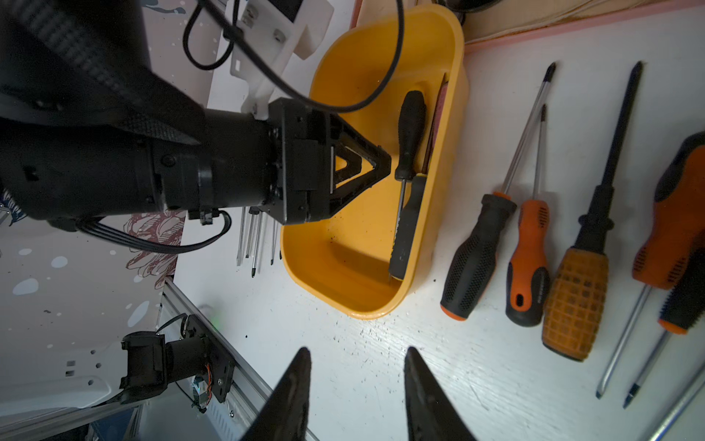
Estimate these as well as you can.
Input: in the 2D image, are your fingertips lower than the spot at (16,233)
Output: yes
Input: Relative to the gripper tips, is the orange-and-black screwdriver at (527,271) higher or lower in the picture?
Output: higher
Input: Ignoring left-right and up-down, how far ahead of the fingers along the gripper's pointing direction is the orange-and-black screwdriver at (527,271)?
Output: 7.6 cm
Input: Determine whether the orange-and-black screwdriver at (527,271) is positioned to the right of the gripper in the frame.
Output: yes
